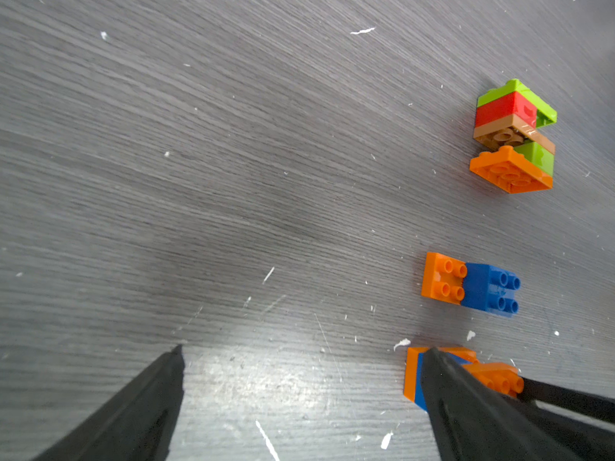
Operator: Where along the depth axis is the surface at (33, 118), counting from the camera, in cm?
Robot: 10.5 centimeters
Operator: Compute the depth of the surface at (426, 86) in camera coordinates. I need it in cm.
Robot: 21.1 centimeters
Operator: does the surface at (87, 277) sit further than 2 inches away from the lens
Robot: Yep
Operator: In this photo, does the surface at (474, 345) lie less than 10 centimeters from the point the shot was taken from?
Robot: Nope
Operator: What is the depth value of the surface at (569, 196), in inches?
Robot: 12.1 inches
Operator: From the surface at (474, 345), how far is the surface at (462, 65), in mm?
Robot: 230 millimeters
